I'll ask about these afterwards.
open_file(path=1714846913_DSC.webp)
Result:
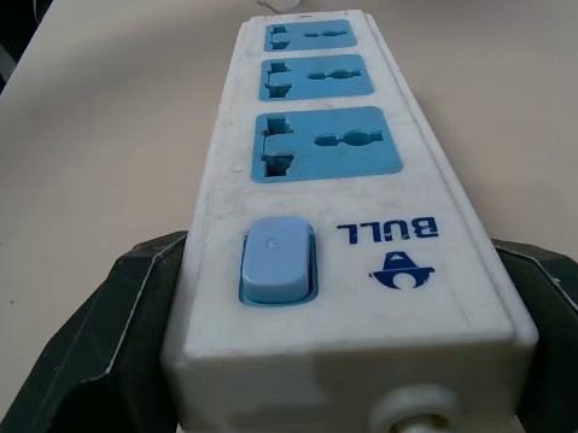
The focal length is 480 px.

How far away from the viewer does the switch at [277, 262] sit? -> 74 millimeters
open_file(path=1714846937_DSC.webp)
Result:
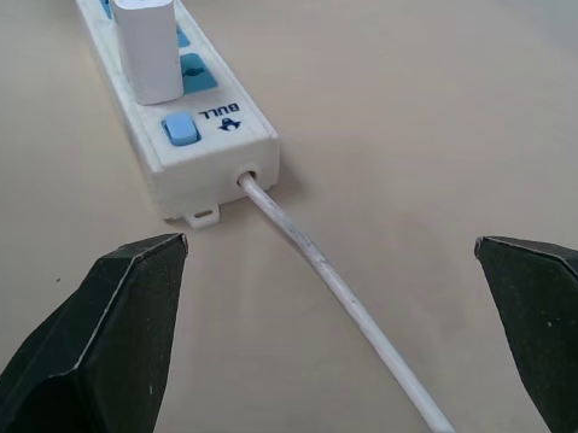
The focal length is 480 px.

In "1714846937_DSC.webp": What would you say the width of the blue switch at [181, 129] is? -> 13 millimeters
